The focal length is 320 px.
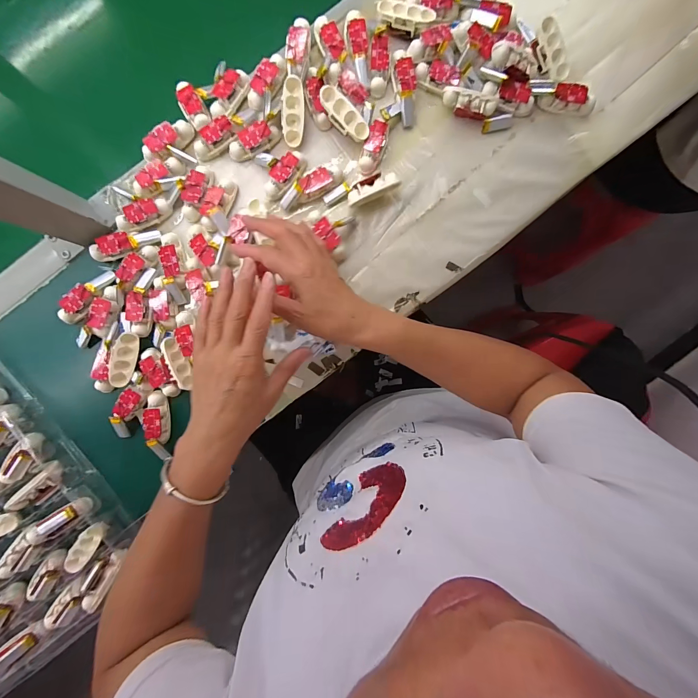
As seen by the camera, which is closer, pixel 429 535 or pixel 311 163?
pixel 429 535

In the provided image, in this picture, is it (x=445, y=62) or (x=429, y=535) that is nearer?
(x=429, y=535)

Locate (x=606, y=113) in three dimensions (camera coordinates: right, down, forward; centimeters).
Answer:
(31.1, -28.4, 39.0)

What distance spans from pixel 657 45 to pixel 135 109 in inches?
33.57

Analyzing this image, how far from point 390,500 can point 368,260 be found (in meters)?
0.27

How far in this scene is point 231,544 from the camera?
106.5cm

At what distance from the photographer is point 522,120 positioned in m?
0.39

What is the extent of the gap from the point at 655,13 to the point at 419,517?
0.63m

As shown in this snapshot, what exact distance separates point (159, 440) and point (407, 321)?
0.33 m

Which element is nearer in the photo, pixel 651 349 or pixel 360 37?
pixel 360 37

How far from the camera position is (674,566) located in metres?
0.15

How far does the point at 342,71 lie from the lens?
1.200 feet

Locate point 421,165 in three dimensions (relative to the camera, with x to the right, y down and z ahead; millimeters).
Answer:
(88, -223, 392)

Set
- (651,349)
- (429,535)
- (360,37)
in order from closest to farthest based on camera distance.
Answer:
(429,535), (360,37), (651,349)

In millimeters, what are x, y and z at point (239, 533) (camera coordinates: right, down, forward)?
(-363, 612, 1072)

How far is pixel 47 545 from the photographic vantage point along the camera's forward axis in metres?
0.39

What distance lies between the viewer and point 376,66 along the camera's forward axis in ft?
1.22

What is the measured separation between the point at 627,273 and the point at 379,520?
1419mm

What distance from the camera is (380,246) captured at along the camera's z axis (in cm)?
39.6

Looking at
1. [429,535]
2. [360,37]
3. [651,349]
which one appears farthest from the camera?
[651,349]

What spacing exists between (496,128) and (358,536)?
47.0cm

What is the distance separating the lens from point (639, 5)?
384 millimetres

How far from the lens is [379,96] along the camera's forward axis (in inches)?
15.26
